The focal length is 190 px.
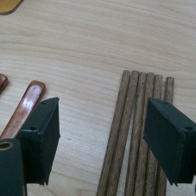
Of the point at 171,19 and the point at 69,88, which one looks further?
the point at 171,19

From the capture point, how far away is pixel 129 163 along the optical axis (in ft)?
0.458

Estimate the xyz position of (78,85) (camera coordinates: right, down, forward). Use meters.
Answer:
(-0.018, -0.011, 0.178)

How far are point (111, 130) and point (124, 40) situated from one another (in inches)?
4.16

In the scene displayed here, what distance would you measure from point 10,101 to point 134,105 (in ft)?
0.371

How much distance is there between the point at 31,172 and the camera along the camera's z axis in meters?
0.072

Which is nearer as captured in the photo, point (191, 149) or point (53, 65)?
point (191, 149)

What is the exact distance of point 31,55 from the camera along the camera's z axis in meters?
0.199

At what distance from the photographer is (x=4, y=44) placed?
0.683 feet

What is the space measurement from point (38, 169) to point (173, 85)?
0.145m

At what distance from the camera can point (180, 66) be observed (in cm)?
18.7

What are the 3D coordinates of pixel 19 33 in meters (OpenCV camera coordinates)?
(-0.093, -0.077, 0.217)

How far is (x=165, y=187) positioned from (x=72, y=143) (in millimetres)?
74

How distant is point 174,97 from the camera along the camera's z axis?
170 mm

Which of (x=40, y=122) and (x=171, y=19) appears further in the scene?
(x=171, y=19)

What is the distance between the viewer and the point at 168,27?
215mm

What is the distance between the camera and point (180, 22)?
21.8 centimetres
